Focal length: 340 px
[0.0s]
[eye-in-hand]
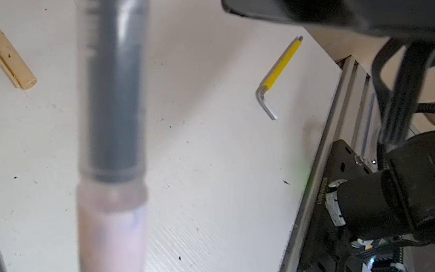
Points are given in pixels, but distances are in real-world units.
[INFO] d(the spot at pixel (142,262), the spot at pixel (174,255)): 241 millimeters
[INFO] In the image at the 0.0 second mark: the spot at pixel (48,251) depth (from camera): 221 millimeters
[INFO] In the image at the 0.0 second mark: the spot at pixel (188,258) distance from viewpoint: 301 millimeters
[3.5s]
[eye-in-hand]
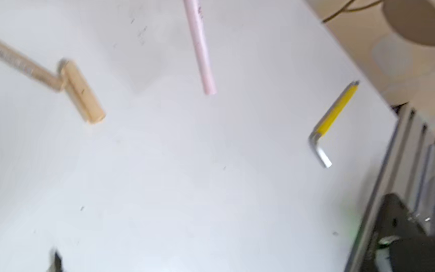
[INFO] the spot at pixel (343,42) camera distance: 689 millimeters
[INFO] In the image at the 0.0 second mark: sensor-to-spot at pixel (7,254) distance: 201 millimeters
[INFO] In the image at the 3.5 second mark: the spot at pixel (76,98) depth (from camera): 274 millimeters
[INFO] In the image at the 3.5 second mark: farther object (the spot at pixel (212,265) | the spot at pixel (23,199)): The spot at pixel (212,265)
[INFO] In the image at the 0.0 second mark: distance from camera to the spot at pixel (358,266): 436 millimeters
